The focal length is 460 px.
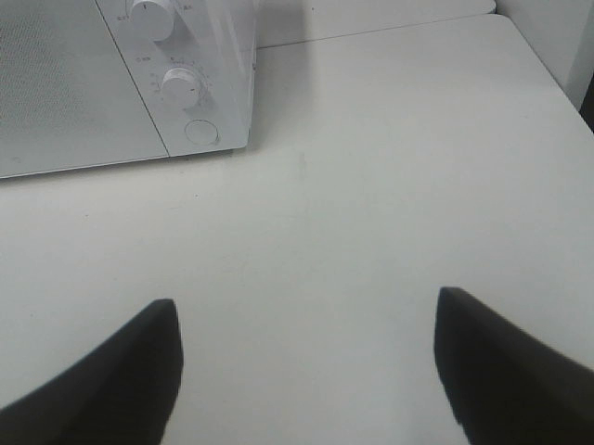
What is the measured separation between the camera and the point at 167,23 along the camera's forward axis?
0.39m

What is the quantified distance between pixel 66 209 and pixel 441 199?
395 millimetres

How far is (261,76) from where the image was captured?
63.0 centimetres

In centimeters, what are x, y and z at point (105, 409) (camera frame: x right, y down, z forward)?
(-3.2, 3.4, 7.8)

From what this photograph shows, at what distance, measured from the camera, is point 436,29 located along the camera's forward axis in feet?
2.20

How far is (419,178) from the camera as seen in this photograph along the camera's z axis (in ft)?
1.58

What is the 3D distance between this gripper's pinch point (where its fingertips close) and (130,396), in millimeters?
45

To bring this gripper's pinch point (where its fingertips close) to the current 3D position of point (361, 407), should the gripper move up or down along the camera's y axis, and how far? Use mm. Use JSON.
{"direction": "down", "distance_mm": 115}

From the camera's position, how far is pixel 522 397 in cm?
7.9

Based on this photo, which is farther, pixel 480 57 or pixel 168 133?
pixel 480 57

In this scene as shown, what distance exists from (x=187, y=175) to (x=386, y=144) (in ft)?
0.74

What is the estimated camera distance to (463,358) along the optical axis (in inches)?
3.99

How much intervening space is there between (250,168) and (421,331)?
254 millimetres

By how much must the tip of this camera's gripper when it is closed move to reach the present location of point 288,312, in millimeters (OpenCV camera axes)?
(-8, 60, 274)

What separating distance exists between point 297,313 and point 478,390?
1.000ft

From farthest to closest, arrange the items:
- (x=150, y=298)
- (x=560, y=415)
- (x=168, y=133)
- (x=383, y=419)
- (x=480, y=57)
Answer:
(x=480, y=57), (x=168, y=133), (x=150, y=298), (x=383, y=419), (x=560, y=415)

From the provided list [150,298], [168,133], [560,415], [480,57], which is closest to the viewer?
[560,415]

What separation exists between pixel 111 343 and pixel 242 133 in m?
0.42

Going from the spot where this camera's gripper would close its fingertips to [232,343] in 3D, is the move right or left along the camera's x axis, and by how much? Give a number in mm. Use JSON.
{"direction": "left", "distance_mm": 54}

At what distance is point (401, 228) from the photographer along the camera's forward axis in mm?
441

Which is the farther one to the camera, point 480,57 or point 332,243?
point 480,57

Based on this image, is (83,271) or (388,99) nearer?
(83,271)

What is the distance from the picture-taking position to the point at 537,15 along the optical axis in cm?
58.3

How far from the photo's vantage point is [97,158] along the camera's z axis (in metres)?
0.52

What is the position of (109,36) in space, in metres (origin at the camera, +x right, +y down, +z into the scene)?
(-0.166, -0.149, 0.415)

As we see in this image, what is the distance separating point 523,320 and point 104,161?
1.467ft

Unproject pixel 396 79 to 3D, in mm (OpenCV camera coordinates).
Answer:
(127, -161, 597)
